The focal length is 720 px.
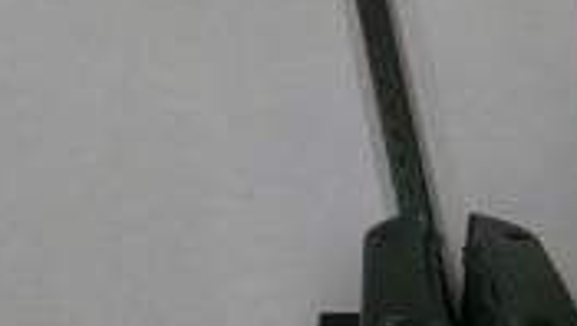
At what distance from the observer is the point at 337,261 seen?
11.3 cm

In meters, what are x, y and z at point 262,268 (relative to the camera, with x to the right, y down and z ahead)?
(-0.004, 0.017, 0.114)

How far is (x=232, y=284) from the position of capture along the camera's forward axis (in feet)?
0.371

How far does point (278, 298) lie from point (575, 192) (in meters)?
0.051

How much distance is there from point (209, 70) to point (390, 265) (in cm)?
6.3

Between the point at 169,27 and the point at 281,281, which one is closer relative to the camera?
the point at 281,281

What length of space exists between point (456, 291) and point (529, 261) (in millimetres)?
14

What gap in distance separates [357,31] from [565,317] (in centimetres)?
7.6

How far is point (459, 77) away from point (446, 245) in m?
0.038

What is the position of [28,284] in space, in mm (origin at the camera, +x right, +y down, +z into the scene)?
(-41, 20, 118)

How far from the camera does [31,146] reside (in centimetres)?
12.9

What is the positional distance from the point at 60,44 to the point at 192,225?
1.79 inches

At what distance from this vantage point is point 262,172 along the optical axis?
0.399ft

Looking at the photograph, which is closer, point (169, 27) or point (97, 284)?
point (97, 284)

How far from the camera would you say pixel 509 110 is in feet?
0.397

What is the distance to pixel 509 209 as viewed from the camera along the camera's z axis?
11.3cm

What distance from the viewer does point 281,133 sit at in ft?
0.408

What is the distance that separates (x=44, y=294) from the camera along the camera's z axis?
0.116 m

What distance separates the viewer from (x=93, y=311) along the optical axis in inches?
4.49

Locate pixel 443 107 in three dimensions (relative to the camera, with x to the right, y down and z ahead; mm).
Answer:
(27, -10, 123)
